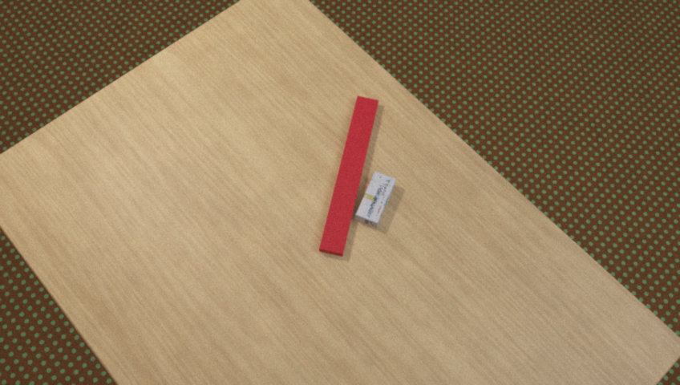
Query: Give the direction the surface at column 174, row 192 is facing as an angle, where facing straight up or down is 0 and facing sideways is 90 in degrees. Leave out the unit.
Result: 0
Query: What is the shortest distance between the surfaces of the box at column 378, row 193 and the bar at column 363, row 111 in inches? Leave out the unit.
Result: 0.2
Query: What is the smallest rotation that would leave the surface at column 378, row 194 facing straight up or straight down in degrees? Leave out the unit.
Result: 0
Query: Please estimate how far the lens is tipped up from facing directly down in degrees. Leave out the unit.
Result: 25
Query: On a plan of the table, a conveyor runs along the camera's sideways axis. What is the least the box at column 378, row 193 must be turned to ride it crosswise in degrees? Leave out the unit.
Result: 18
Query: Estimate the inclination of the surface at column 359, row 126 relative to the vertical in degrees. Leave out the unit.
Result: 90
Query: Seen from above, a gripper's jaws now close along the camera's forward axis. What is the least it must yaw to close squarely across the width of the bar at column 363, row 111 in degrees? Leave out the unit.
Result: 78
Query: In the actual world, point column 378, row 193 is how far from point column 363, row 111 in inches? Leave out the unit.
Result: 5.5
